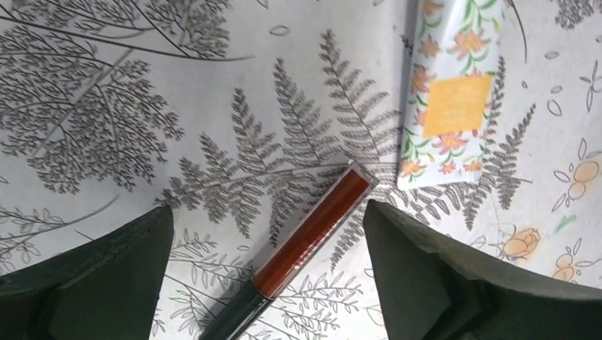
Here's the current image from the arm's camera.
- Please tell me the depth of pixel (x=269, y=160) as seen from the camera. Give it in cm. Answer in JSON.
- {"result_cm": 14.9}
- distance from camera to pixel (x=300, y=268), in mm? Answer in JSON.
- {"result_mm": 164}
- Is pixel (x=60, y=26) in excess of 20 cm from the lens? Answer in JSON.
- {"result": false}
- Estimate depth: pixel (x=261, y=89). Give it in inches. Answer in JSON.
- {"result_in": 5.4}
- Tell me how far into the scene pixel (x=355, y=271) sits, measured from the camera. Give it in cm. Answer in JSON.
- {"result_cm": 18.1}
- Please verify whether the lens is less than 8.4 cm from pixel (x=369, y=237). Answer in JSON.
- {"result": false}
